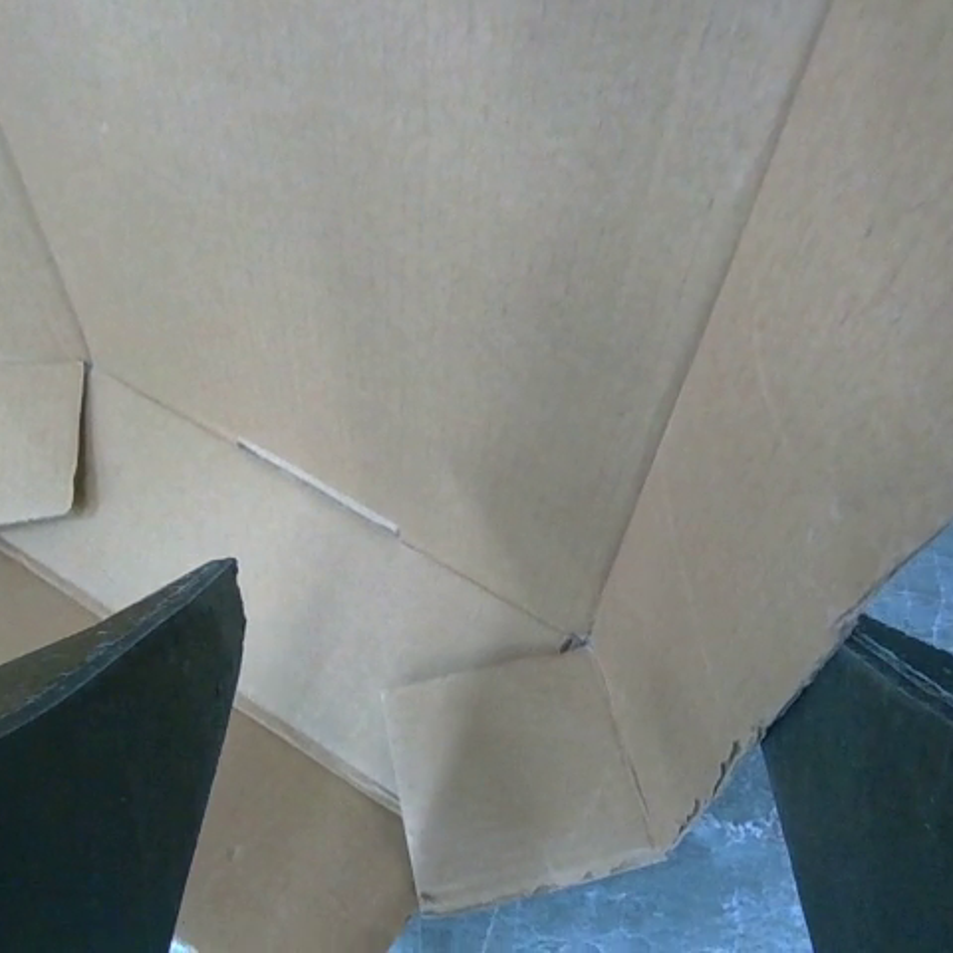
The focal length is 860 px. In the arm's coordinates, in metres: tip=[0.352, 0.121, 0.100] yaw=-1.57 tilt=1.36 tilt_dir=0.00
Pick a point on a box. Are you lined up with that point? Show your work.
Box: pixel (533, 316)
Where the gripper would land if it went straight down: (501, 692)
Error right in the picture ≈ 0.009 m
Error up in the picture ≈ 0.043 m
Picture right, in the arm's axes = (cos(yaw), sin(yaw)) = (cos(-1.57), sin(-1.57)) = (0.001, -1.000)
Picture up, in the arm's axes = (-sin(yaw), cos(yaw)) = (1.000, 0.001)
Move = error right × picture right + error up × picture up = 0.009 × (0.001, -1.000) + 0.043 × (1.000, 0.001) = (0.043, -0.009) m
New position = tip + move = (0.352, 0.121) + (0.043, -0.009) = (0.395, 0.112) m
Distance to move = √(0.043² + (-0.009)²) = 0.044 m
Lined up (within 0.02 m)? 0.044 ≥ 0.02, so no
